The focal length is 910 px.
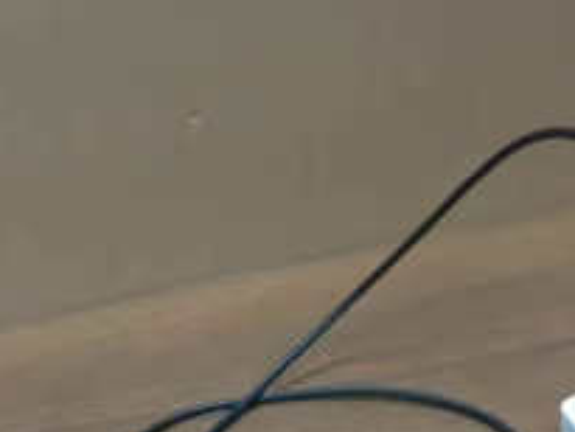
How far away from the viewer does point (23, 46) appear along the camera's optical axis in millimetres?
575

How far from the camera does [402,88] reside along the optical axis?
61.6 centimetres

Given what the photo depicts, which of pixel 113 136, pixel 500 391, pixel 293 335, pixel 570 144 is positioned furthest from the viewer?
pixel 570 144

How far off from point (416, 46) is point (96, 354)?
282 millimetres

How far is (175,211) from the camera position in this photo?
24.47 inches

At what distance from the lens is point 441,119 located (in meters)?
0.625

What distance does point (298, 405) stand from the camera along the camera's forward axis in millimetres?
471

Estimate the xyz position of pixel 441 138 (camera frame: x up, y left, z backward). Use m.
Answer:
(0.049, -0.099, -0.629)

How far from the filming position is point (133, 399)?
501 millimetres

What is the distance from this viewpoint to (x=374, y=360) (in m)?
0.499

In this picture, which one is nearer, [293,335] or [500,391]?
[500,391]

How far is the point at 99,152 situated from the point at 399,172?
0.660ft

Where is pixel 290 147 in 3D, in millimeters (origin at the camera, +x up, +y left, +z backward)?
(44, 0, -618)

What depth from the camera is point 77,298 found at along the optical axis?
2.074ft

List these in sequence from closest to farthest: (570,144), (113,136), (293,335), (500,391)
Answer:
(500,391) < (293,335) < (113,136) < (570,144)

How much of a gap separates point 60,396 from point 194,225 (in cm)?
16.2

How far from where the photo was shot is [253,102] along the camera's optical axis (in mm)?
605

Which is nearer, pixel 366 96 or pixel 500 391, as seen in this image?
pixel 500 391

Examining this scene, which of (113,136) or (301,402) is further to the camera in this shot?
(113,136)

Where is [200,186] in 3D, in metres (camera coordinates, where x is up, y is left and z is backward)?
(0.019, 0.060, -0.618)

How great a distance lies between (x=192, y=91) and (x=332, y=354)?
20.0 cm

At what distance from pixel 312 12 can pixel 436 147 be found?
0.122 meters

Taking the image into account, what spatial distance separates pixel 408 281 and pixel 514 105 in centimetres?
14.0
